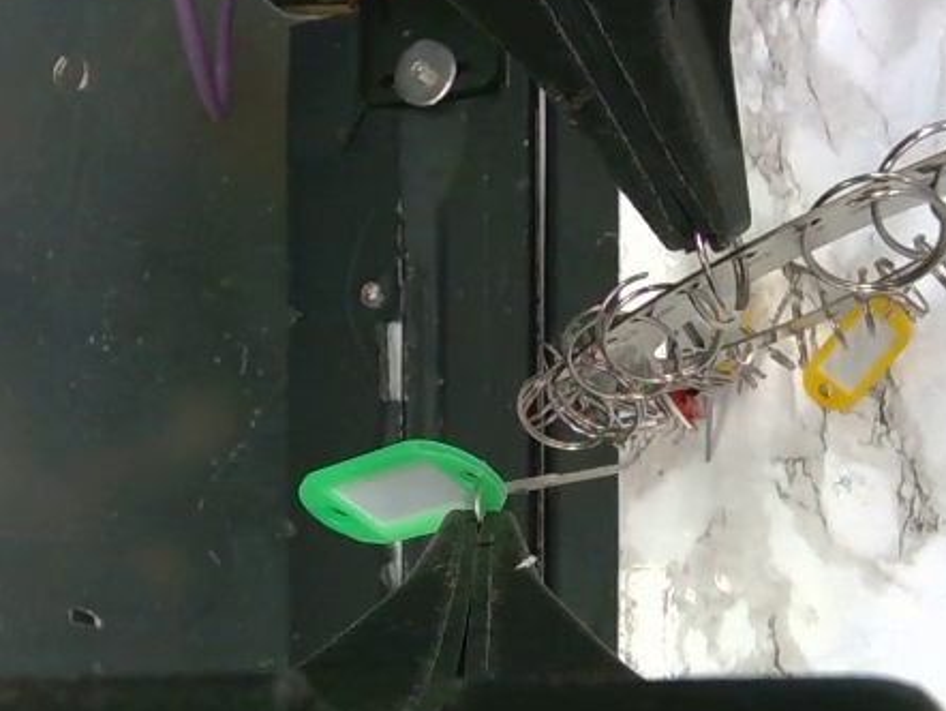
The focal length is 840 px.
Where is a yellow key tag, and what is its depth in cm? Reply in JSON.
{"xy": [842, 375], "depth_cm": 31.3}
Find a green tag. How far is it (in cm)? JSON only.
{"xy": [394, 493], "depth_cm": 15.1}
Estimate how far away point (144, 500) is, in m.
0.44
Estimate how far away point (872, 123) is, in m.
0.31
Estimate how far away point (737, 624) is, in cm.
32.6
